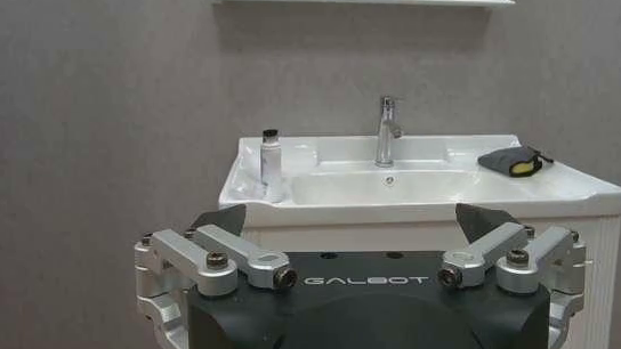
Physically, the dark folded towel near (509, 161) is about 16.8 cm in length.
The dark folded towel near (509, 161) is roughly 7.8 cm across.
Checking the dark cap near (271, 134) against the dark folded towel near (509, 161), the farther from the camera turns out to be the dark folded towel.
